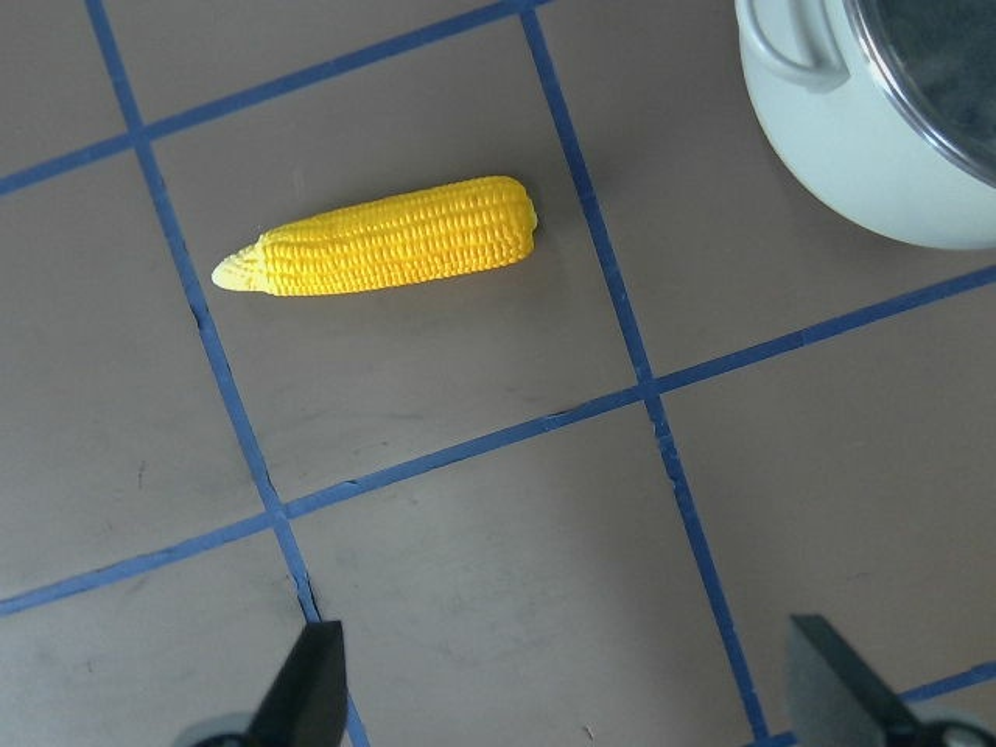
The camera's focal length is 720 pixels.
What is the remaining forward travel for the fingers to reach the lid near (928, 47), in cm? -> 14.8 centimetres.
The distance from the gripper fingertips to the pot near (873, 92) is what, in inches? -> 10.6 inches.
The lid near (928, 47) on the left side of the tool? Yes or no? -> No.
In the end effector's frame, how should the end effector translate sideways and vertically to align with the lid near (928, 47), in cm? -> Right: 16.0 centimetres / up: 17.6 centimetres.
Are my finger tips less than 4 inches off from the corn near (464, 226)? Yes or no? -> No.
